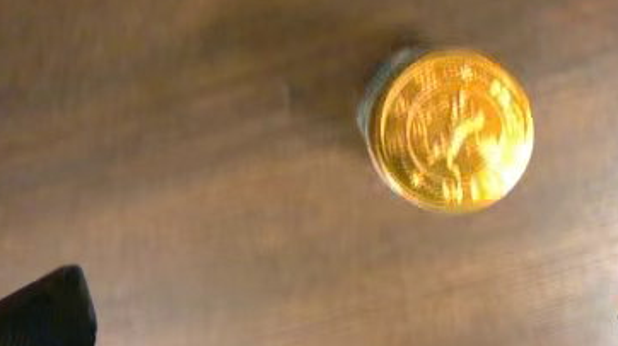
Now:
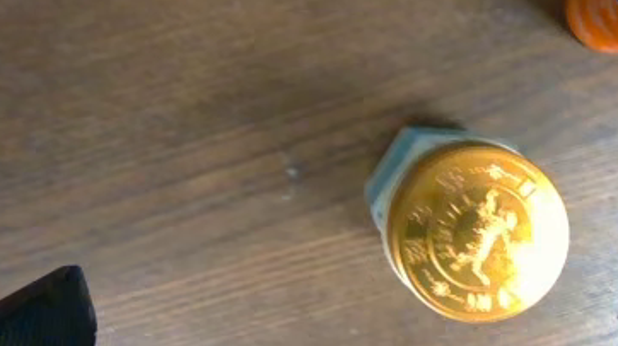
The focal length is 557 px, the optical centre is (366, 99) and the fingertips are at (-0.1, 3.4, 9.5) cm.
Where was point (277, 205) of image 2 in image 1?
[273, 125]
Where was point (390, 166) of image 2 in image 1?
[375, 81]
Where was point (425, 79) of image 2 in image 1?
[412, 8]
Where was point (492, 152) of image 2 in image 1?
[464, 57]
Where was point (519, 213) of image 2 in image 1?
[488, 112]
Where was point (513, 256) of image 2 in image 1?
[483, 152]
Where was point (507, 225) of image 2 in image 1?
[477, 123]
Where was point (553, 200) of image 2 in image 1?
[520, 100]
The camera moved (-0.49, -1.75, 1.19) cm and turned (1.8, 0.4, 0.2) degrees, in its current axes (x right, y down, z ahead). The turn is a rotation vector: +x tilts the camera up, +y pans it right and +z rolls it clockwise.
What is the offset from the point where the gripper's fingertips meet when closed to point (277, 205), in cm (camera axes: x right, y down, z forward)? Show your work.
Match in image 1: (273, 125)
Lens distortion: small
Without the rotation = (273, 125) rotated by (-1.8, -0.4, -0.2) degrees = (269, 143)
Shift in y = 143 - 205 = -62 px
Pixels from centre = 143 - 99 = 44 px
Depth = (focal length × move down - pixels from centre × move ahead) / shift = (557 × (-1.75) - 44 × 1.19) / (-62) = (-974.75 - 52.36) / (-62) = -1027.11 / (-62) = 16.6 cm
Right of the camera = (x - centre x) × depth / focal length = (277 - 366) × 16.6 / 557 = -2.7 cm
Down from the camera = (y - centre y) × depth / focal length = (205 - 99) × 16.6 / 557 = 3.2 cm
From the fingertips = (right, down, depth) - fingertips = (-2.7, 3.2, 16.6) - (-0.1, 3.4, 9.5) = (-2.6, -0.2, 7.1) cm
Between the fingers? no
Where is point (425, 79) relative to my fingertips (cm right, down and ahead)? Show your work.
Match in image 1: (412, 8)
Lens distortion: small
Without the rotation = (412, 8) rotated by (-1.8, -0.4, -0.2) degrees = (408, 26)
Shift in y = 26 - 79 = -53 px
Pixels from centre = 26 - 99 = -73 px
Depth = (focal length × move down - pixels from centre × move ahead) / shift = (557 × (-1.75) - (-73) × 1.19) / (-53) = (-974.75 - (-86.87)) / (-53) = -887.88 / (-53) = 16.8 cm
Right of the camera = (x - centre x) × depth / focal length = (425 - 366) × 16.8 / 557 = 1.8 cm
Down from the camera = (y - centre y) × depth / focal length = (79 - 99) × 16.8 / 557 = -0.6 cm
From the fingertips = (right, down, depth) - fingertips = (1.8, -0.6, 16.8) - (-0.1, 3.4, 9.5) = (1.9, -4.0, 7.3) cm
Between the fingers? no
